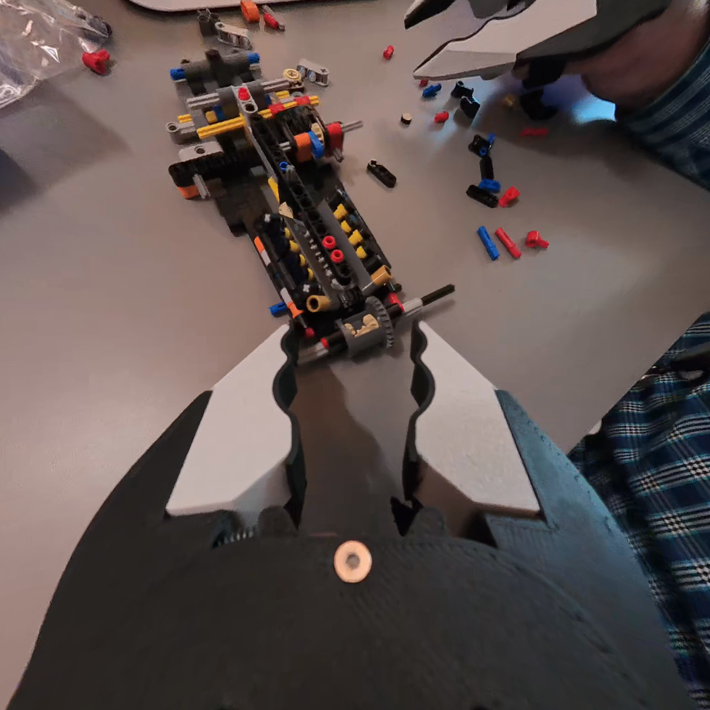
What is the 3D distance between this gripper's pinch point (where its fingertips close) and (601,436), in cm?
16.7

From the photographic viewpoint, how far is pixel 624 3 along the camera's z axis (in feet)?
0.534

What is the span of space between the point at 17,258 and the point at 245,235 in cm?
10.8

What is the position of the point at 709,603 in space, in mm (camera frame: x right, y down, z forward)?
(154, 108, 129)

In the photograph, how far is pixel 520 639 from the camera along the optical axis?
4.1 centimetres

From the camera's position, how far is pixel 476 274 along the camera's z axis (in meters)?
0.193

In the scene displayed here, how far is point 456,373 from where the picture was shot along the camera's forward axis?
0.098m

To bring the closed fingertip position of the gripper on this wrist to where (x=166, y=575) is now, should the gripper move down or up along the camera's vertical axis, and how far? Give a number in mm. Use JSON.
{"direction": "down", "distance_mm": 53}

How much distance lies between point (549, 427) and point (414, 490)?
136 mm

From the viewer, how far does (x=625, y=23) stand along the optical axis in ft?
0.543

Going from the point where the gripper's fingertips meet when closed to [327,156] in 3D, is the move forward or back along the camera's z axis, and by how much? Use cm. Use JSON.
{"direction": "forward", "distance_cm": 3.1}

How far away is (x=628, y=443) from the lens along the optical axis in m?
0.172

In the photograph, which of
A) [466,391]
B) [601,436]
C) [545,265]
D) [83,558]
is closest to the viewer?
[83,558]

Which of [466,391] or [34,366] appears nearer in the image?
[466,391]

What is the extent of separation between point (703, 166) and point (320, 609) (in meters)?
0.413

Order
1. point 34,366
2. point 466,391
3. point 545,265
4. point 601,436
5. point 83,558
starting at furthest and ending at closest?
1. point 545,265
2. point 601,436
3. point 34,366
4. point 466,391
5. point 83,558

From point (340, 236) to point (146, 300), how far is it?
0.340 feet

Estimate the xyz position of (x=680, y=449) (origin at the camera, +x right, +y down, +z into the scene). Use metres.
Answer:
(0.168, 0.048, 0.153)

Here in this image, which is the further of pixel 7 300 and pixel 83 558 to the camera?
pixel 7 300

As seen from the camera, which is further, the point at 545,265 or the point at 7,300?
the point at 545,265

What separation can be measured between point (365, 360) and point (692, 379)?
0.194 metres

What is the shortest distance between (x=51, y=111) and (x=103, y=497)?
0.714 feet

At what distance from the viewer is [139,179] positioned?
0.170 m

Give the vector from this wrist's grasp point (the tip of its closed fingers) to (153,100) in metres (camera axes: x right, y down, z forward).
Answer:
(-0.128, -0.146, 0.037)

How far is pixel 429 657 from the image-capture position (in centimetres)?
4.0

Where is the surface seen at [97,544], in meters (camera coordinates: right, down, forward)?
(-0.048, 0.035, 0.055)

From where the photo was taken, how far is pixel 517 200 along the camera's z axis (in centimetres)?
22.0
